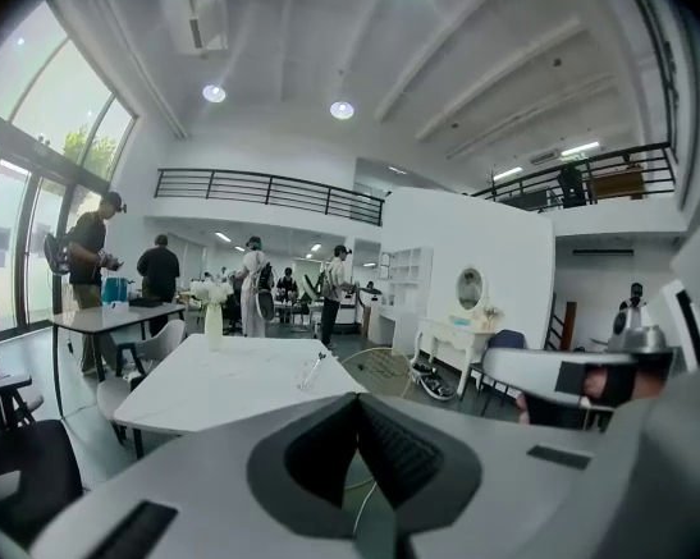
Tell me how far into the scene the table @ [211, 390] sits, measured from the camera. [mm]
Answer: 428 millimetres.
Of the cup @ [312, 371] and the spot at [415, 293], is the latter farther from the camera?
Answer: Yes.
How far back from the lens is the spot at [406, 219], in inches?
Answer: 158.0 inches.
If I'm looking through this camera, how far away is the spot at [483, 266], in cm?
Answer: 224.3 centimetres.
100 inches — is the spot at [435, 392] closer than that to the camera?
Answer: Yes.
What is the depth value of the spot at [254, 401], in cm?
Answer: 43.1 centimetres.
